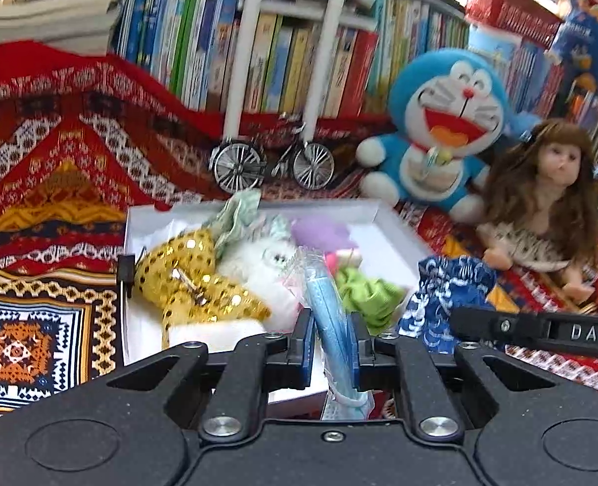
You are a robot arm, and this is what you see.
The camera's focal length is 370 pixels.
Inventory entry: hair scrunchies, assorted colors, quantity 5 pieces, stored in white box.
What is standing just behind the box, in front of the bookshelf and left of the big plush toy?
A small black model bicycle

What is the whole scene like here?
A white box filled with colorful fabric items and soft toys sits on a patterned red cloth, with a black gripper in the foreground holding something blue in plastic. Behind the box are a small model bicycle, a blue and white cartoon cat plush and a doll with long brown hair. Shelves packed with books fill the background.

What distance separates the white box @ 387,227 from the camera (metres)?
0.443 m

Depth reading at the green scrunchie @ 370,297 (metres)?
0.277 m

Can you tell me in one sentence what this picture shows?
A black gripper holds a blue item in clear plastic wrapping in front of a white box of soft, colorful things, with toys and rows of books behind it.

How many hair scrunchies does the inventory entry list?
5 pieces

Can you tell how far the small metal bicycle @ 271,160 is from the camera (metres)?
0.496 m

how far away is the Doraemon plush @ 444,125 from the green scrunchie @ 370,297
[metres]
0.289 m

